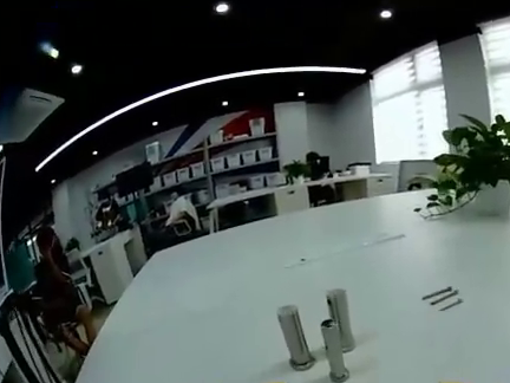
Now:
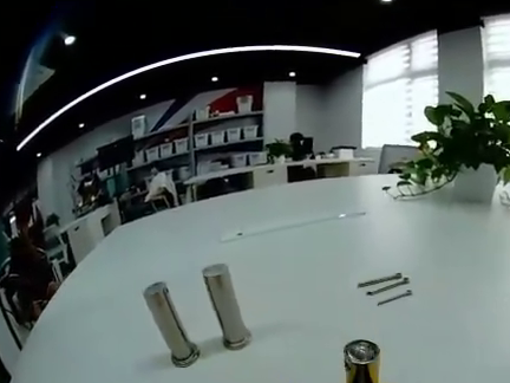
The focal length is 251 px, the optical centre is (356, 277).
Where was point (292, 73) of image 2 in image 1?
[300, 94]
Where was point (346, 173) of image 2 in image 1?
[366, 190]
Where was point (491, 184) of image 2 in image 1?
[508, 197]
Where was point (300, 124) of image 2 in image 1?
[313, 143]
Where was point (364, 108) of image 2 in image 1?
[375, 123]
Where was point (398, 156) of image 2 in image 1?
[416, 171]
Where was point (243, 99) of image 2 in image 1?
[256, 122]
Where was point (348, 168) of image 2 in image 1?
[367, 184]
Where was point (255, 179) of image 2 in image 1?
[277, 200]
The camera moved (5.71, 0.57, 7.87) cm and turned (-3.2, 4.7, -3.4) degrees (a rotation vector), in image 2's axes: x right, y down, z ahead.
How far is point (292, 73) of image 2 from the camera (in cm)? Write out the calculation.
In image 1: (300, 94)
Lens distortion: too large to triangulate
Depth ≈ 396.0 cm
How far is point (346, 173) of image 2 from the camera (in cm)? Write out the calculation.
In image 1: (366, 190)
Lens distortion: too large to triangulate
Depth ≈ 318.0 cm
